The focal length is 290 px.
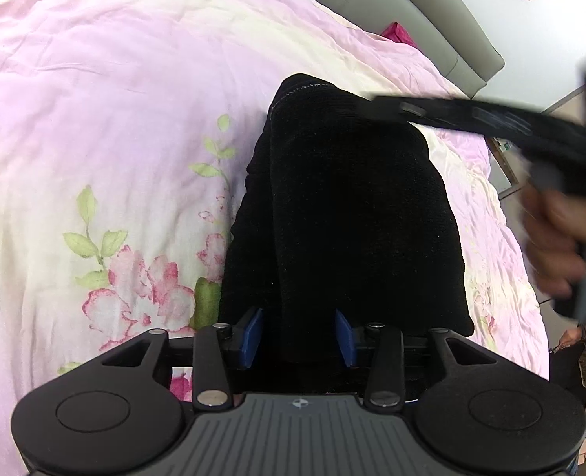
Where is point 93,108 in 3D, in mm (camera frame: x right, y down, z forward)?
(-158, -103, 175)

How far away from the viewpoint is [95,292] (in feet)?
0.446

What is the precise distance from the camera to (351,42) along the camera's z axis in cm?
56.1

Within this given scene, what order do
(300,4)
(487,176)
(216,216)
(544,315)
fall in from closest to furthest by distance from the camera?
(216,216) < (300,4) < (487,176) < (544,315)

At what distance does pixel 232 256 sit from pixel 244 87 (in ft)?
0.711

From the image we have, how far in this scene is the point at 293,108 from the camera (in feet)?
0.617

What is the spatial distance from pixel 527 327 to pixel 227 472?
3.184 ft

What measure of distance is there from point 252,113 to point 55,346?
0.274 meters

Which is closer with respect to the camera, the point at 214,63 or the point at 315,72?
the point at 214,63

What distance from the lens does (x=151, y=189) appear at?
0.614 ft

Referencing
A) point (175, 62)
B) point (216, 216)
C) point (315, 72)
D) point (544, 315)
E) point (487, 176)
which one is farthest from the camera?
point (544, 315)

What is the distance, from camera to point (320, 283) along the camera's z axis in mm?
130

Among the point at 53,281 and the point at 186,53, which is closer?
the point at 53,281

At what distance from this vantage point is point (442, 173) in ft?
2.129

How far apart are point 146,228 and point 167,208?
0.022 m

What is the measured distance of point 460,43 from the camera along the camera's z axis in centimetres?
100.8

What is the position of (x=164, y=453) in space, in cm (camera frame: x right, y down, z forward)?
(-2.5, 4.1, 4.1)

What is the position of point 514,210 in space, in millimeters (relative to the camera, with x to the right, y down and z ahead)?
(1642, -217, 1710)

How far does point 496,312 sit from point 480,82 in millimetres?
1357

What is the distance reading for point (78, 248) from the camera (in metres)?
0.138

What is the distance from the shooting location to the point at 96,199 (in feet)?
0.515

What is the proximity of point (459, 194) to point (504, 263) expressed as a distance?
1.057ft

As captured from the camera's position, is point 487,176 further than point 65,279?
Yes
